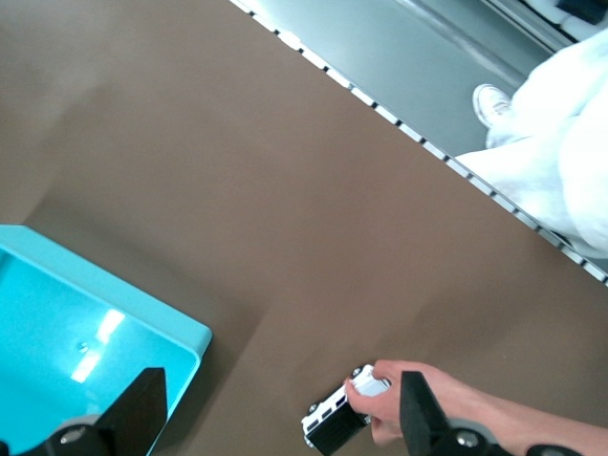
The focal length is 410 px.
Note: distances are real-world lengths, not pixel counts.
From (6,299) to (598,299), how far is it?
0.816 m

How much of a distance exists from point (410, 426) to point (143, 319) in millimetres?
406

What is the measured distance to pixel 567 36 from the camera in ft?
3.652

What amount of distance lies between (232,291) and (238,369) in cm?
11.0

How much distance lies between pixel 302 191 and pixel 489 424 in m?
0.340

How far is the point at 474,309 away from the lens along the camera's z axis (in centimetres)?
54.9

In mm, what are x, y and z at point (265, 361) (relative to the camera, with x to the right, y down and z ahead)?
(-53, 185, 561)

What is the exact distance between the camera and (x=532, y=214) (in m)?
0.543

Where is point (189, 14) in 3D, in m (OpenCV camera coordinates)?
(-0.149, -0.279, 0.531)

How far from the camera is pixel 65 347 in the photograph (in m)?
0.567

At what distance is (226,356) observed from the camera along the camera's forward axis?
56.2cm

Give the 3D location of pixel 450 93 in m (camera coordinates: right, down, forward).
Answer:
(0.438, -0.401, 1.202)

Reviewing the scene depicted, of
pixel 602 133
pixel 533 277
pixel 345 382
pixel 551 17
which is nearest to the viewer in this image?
pixel 602 133

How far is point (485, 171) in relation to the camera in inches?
22.94

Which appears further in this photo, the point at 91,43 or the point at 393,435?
the point at 91,43

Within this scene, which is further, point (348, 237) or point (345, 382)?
point (348, 237)

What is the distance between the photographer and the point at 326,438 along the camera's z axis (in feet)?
1.690

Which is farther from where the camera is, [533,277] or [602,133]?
[533,277]

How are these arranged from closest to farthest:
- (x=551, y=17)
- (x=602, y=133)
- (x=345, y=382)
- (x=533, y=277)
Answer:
(x=602, y=133)
(x=345, y=382)
(x=533, y=277)
(x=551, y=17)

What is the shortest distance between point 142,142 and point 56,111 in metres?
0.122

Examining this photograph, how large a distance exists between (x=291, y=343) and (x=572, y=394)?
0.402 meters

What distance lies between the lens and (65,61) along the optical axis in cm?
54.0

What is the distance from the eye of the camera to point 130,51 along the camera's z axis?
53.7 centimetres
